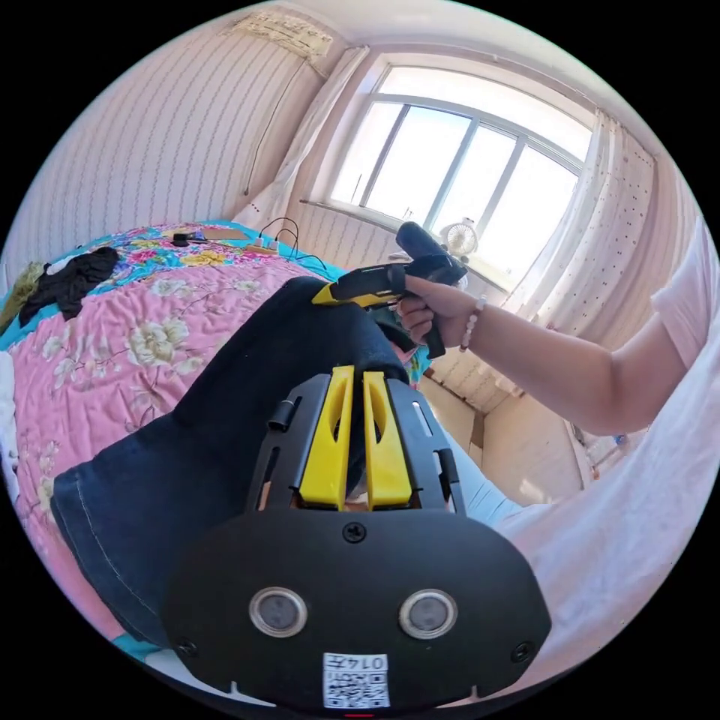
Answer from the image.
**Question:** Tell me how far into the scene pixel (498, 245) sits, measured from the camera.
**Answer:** ~49.0 in.

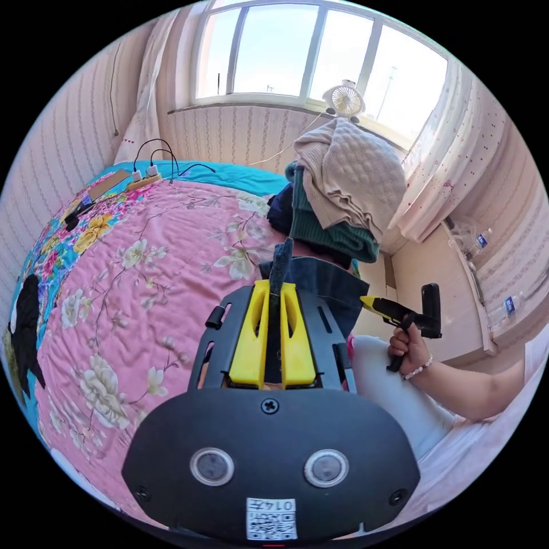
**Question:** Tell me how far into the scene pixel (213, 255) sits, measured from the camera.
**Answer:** ~15.1 in.

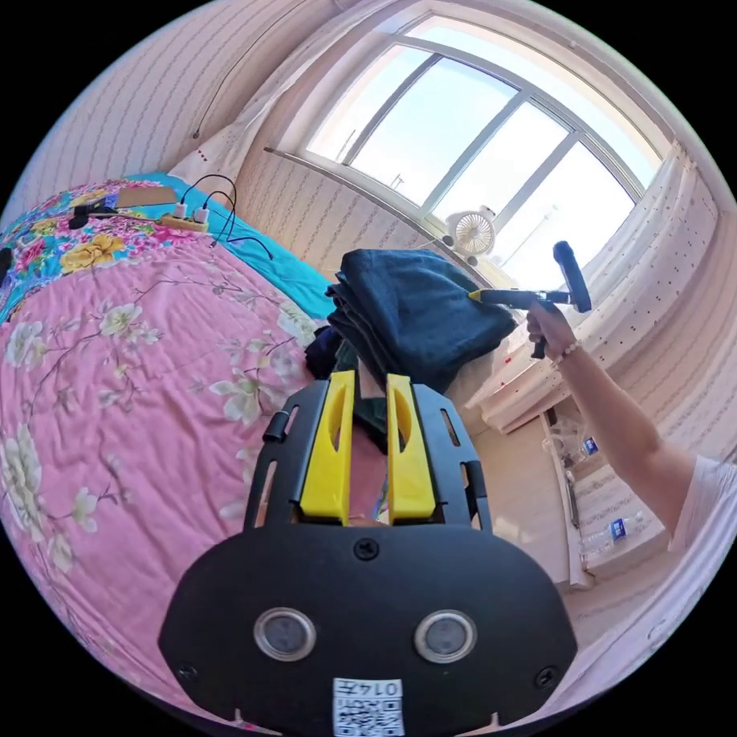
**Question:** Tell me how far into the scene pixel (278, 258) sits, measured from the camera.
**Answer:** ~27.6 in.

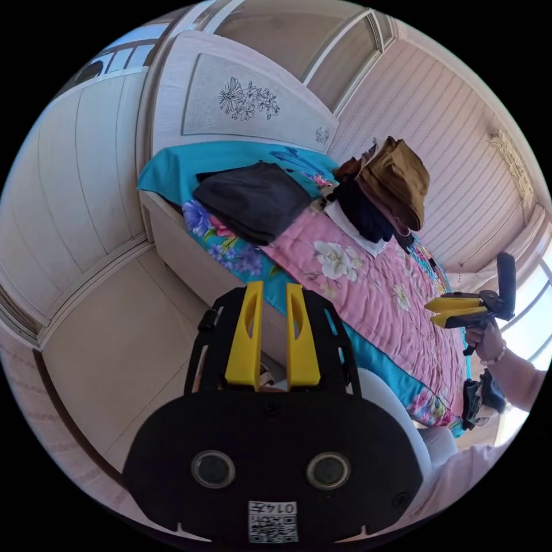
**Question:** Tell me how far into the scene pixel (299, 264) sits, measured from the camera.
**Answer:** ~13.6 in.

